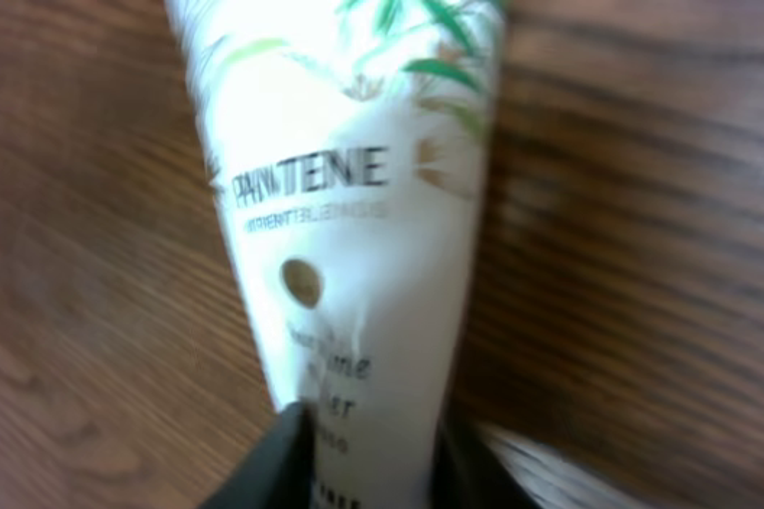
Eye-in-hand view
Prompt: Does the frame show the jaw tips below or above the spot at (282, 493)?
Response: above

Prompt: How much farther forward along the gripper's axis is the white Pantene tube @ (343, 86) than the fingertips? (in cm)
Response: 2.7 cm

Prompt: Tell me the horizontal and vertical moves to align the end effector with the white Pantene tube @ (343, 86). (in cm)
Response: 0.5 cm to the left, 6.4 cm up

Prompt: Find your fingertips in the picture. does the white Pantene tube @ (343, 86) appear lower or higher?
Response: higher

